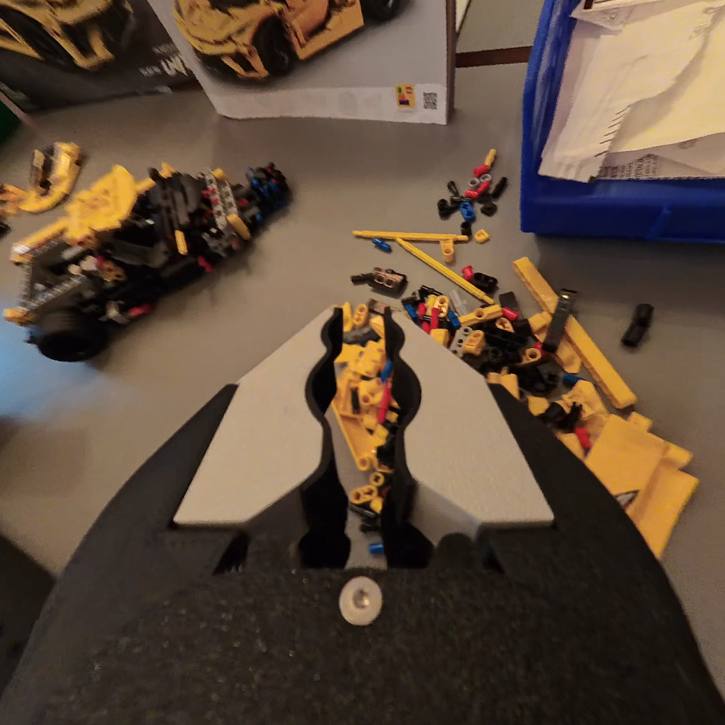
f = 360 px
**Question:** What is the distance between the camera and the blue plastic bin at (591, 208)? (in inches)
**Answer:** I'd estimate 7.1 in.

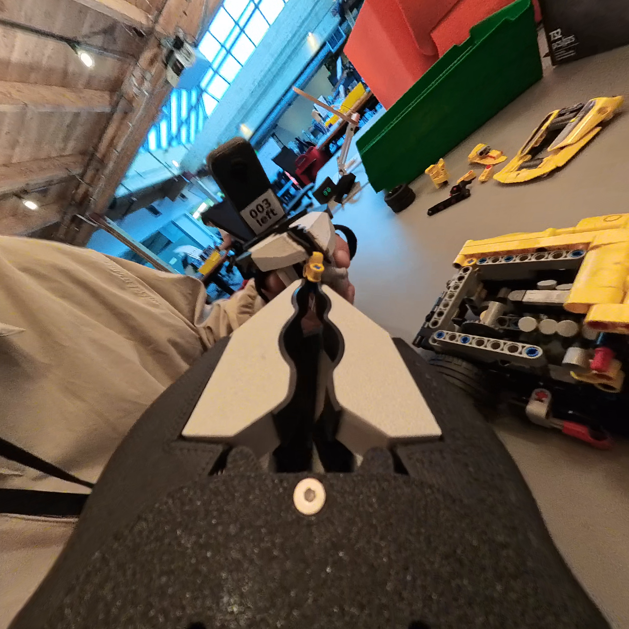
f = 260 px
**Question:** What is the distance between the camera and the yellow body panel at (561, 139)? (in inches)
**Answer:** I'd estimate 10.3 in.

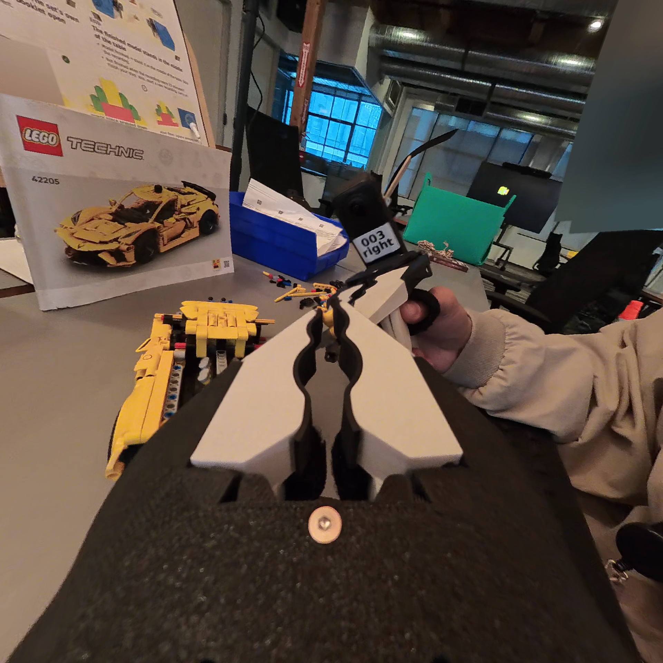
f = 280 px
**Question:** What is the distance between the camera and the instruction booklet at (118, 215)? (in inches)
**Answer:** I'd estimate 12.6 in.

